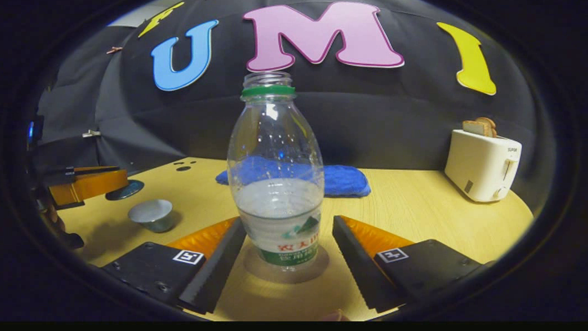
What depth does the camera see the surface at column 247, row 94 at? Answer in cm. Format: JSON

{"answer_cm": 11.4}

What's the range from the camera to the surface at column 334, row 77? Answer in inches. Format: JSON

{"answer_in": 17.0}

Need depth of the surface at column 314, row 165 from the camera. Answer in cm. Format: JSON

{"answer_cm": 12.8}

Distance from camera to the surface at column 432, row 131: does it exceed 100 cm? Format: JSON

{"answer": false}

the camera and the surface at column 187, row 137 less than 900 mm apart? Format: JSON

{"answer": true}

